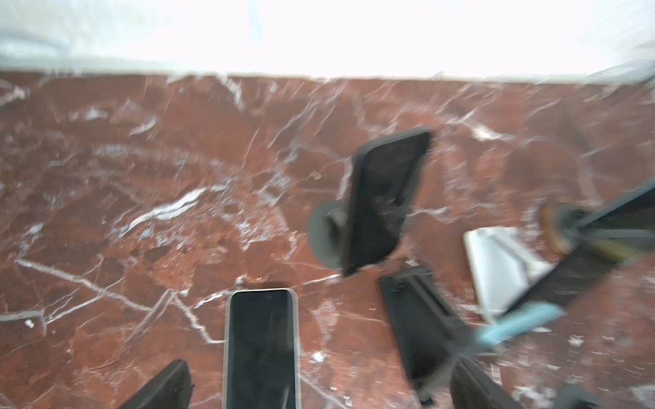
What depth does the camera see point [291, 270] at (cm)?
Approximately 31.5 cm
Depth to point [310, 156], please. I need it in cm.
Approximately 37.5 cm
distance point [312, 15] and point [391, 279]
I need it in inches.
Approximately 13.7 in
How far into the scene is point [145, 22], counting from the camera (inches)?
Approximately 14.2 in
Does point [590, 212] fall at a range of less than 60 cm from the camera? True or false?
True
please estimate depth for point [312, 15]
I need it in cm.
Approximately 39.2 cm
